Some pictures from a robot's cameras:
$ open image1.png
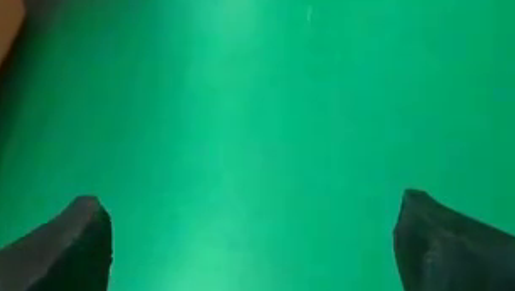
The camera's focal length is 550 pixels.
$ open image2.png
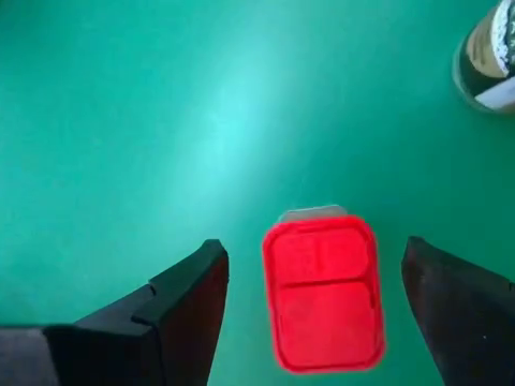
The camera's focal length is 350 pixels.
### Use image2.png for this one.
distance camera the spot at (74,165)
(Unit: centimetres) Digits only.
24.3

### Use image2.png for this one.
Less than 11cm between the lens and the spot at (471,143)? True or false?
false

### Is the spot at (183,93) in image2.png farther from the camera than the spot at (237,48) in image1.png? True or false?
false

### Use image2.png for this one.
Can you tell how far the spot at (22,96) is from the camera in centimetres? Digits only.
24.4

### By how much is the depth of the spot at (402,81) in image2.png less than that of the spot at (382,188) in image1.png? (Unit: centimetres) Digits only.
3.8

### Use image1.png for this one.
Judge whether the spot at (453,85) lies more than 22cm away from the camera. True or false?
true

